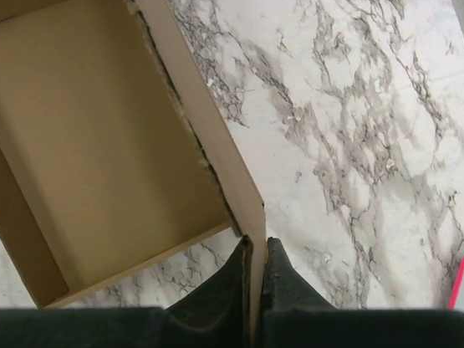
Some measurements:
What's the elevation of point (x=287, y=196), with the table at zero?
0.000 m
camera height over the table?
0.353 m
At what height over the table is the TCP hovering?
0.204 m
